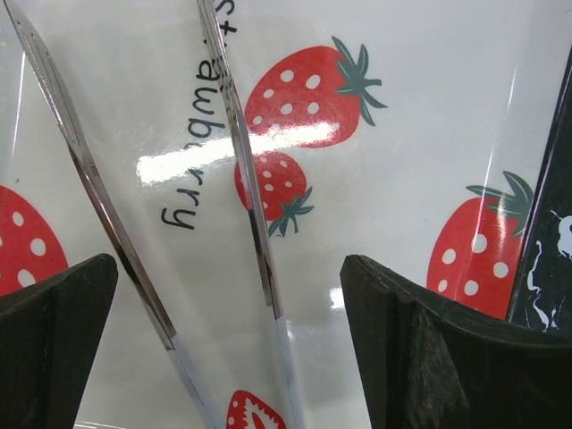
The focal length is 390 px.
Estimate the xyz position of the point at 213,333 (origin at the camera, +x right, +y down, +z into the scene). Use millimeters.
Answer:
(-36, 58, 185)

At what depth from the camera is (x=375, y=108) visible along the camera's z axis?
188 millimetres

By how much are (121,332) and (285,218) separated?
96 mm

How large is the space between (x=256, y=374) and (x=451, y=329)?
0.13 metres

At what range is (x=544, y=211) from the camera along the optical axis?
20.5cm

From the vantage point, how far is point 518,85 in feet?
0.65

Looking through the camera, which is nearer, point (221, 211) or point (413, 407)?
point (413, 407)

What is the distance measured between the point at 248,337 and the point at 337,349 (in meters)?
0.04

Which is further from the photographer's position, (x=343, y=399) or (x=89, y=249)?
(x=343, y=399)

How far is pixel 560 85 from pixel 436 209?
3.34 inches

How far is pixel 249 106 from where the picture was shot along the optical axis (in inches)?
7.06

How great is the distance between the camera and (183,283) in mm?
181

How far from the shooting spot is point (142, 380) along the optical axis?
0.592ft

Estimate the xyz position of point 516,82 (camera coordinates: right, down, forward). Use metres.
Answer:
(0.110, -0.063, 0.197)

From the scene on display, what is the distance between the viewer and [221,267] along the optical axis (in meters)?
0.18

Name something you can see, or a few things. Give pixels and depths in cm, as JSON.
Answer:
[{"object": "tray", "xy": [406, 116], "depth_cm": 19.0}]

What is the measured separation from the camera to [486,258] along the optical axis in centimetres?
20.1

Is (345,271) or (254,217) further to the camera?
(254,217)
